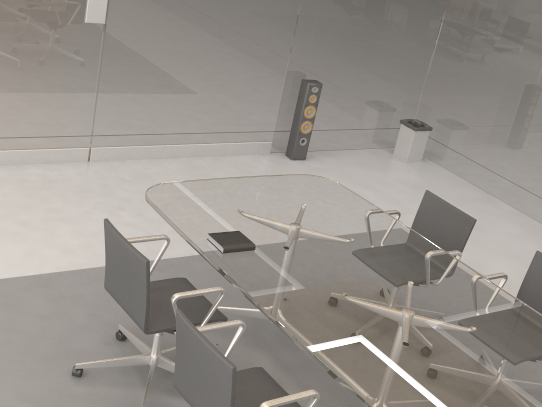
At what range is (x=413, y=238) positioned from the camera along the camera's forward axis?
4.84 meters

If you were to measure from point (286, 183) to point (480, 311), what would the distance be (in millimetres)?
1518

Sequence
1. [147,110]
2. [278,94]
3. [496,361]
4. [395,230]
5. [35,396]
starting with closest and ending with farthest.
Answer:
[496,361] → [35,396] → [395,230] → [147,110] → [278,94]

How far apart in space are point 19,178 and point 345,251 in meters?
2.84

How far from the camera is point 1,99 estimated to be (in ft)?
20.5

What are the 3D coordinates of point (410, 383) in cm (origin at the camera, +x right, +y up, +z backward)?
(55, -71, -348)

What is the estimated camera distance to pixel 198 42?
6.95 m

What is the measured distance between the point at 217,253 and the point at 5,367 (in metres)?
1.16

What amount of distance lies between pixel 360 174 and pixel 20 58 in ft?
10.1

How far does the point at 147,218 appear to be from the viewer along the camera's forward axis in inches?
241

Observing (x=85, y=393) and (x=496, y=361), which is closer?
(x=496, y=361)

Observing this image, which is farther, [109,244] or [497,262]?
[497,262]

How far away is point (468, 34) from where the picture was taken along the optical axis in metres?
8.13

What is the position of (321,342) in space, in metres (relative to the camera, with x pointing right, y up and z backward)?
(0.21, -0.57, -3.64)

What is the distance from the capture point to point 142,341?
15.4 feet

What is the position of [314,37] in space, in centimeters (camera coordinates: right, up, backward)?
(37, 141, -759)

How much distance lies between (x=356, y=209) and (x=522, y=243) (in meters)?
2.56

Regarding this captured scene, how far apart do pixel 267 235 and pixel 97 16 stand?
268 cm

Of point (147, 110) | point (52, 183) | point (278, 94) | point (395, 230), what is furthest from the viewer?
point (278, 94)

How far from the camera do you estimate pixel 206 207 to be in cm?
467

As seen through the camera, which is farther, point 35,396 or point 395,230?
point 395,230

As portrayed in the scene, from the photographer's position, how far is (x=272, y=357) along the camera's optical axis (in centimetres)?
480

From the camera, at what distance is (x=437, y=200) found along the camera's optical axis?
17.4 feet
